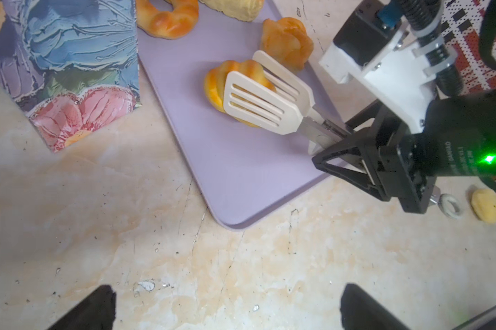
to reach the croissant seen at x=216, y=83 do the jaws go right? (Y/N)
N.
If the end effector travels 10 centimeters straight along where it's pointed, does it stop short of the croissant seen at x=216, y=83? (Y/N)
Y.
